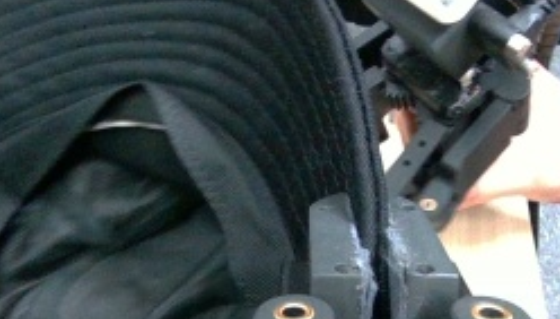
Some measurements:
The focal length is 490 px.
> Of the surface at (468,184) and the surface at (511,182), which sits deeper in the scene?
surface at (511,182)
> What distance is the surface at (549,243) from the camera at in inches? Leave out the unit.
41.1
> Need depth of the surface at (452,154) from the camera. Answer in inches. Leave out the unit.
7.5
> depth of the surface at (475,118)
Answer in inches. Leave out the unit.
7.8
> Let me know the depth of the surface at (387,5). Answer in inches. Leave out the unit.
8.4
